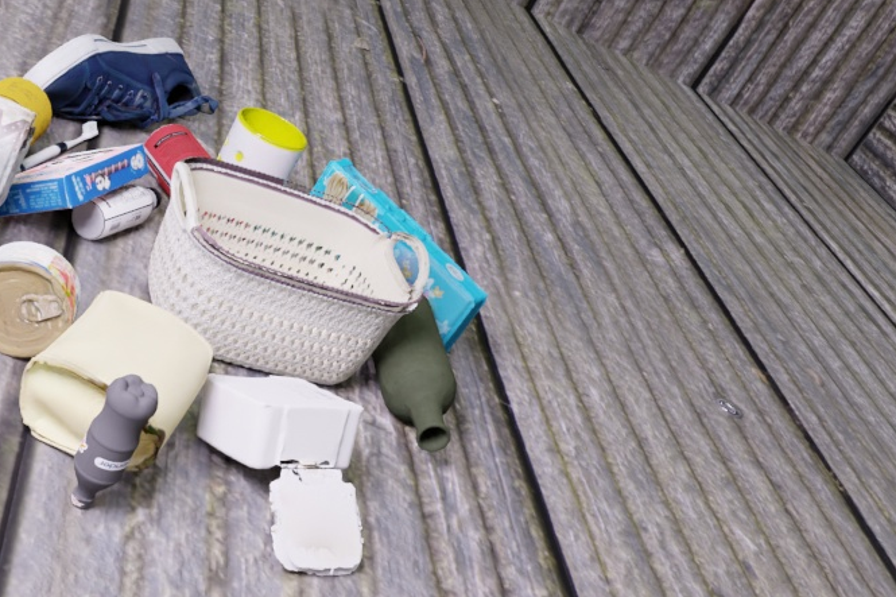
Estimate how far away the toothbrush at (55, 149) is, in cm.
129.2
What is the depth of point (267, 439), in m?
0.92
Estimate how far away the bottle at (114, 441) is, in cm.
85.3
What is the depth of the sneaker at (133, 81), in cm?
140.1
